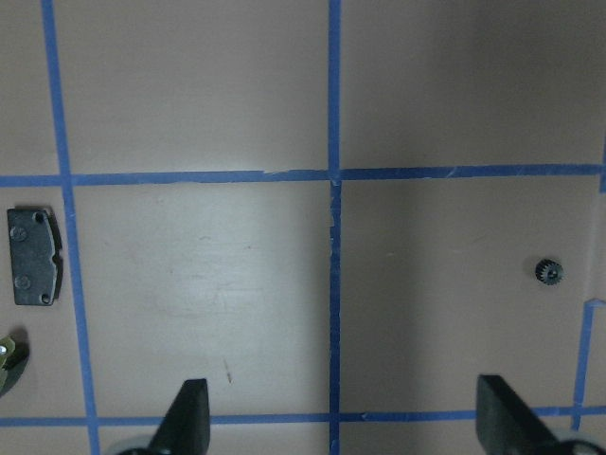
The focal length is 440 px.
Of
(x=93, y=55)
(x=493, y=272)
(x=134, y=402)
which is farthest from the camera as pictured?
(x=134, y=402)

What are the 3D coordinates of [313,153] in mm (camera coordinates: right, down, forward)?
(7, -67, 387)

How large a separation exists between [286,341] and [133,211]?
0.187m

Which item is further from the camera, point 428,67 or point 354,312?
point 354,312

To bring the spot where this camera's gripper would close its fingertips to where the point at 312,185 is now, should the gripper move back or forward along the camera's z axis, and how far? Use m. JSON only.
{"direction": "forward", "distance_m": 0.232}

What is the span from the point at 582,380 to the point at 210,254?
15.00 inches

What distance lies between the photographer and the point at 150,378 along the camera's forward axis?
1.407 ft

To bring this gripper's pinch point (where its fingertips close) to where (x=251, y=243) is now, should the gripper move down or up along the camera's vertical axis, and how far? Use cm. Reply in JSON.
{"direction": "up", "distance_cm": 4.5}

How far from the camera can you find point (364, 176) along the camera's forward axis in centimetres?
39.1

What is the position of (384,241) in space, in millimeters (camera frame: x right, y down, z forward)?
(73, 11, 402)

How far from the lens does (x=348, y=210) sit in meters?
0.397

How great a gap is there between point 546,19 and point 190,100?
1.009 ft

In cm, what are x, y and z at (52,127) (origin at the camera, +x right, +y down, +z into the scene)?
(-22.1, -8.9, 38.3)

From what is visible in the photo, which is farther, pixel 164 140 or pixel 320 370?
pixel 320 370

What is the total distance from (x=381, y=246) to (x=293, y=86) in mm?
162

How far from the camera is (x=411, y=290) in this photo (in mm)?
411

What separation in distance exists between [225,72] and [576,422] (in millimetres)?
474

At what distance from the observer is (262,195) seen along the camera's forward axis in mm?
394

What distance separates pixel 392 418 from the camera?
0.437 metres

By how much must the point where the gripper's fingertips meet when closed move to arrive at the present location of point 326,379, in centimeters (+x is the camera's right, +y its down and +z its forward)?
(0.8, 8.9, 26.9)

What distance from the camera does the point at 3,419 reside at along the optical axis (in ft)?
1.435

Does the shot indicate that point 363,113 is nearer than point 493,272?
Yes

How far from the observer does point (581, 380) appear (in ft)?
1.406

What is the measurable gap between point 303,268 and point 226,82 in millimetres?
177

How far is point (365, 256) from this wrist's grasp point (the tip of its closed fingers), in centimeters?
25.1

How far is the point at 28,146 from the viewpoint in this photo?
0.386 metres

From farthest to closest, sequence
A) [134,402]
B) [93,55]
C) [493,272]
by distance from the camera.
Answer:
1. [134,402]
2. [493,272]
3. [93,55]
